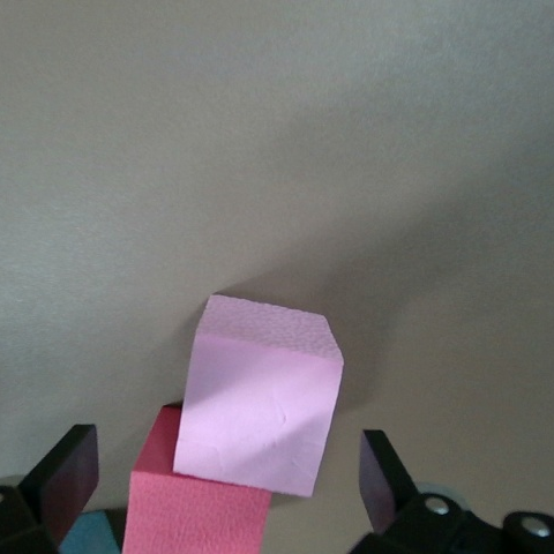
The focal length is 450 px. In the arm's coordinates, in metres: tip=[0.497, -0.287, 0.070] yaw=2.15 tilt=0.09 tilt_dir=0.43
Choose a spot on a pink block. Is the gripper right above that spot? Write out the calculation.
Pink block: at (268, 362)
Going straight down, the gripper lands at: (232, 430)
Gap right in the picture ≈ 0.015 m
Gap up in the picture ≈ 0.028 m
Picture right, in the arm's axes = (cos(yaw), sin(yaw)) = (cos(2.15), sin(2.15)) = (-0.547, 0.837)
Picture up, in the arm's axes = (-sin(yaw), cos(yaw)) = (-0.837, -0.547)
Move = gap right · picture right + gap up · picture up = 0.015 · (-0.547, 0.837) + 0.028 · (-0.837, -0.547) = (-0.032, -0.003) m
New position = tip + move = (0.497, -0.287) + (-0.032, -0.003) = (0.465, -0.290) m
Distance to move = √((-0.032)² + (-0.003)²) = 0.032 m
Lined up (within 0.02 m)? 0.032 ≥ 0.02, so no
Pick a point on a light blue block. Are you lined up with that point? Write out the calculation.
Light blue block: at (90, 533)
Going straight down, the gripper lands at: (232, 430)
Gap right in the picture ≈ -0.084 m
Gap up in the picture ≈ -0.088 m
Picture right, in the arm's axes = (cos(yaw), sin(yaw)) = (cos(2.15), sin(2.15)) = (-0.547, 0.837)
Picture up, in the arm's axes = (-sin(yaw), cos(yaw)) = (-0.837, -0.547)
Move = gap right · picture right + gap up · picture up = -0.084 · (-0.547, 0.837) + (-0.088) · (-0.837, -0.547) = (0.120, -0.022) m
New position = tip + move = (0.497, -0.287) + (0.120, -0.022) = (0.617, -0.309) m
Distance to move = √(0.120² + (-0.022)²) = 0.122 m
Lined up (within 0.02 m)? 0.122 ≥ 0.02, so no
